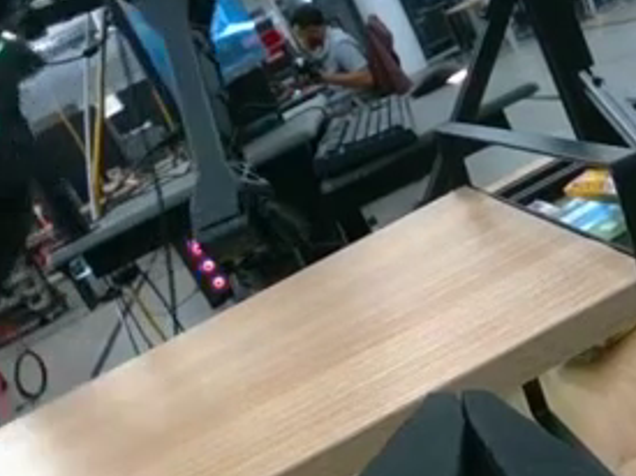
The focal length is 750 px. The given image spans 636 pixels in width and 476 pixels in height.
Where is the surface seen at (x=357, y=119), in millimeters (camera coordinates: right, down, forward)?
(70, -201, 1287)

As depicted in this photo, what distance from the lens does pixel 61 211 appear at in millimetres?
1159

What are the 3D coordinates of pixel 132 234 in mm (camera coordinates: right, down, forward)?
(-267, -3, 1130)

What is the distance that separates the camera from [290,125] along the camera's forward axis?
4.067 feet

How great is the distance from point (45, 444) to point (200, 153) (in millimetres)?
455

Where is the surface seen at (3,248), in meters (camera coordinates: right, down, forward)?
(-0.208, 0.008, 0.521)

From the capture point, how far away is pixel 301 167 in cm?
112.8

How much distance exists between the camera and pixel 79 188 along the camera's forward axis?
1.175 m

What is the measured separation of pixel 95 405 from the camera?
1.112 feet

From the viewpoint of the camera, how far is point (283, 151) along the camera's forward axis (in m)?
1.124

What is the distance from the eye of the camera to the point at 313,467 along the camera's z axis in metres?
0.207

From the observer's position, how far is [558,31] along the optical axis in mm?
711

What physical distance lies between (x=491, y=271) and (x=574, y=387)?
19.5 centimetres

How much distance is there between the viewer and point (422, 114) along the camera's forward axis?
1.261m

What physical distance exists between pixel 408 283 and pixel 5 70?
367 mm
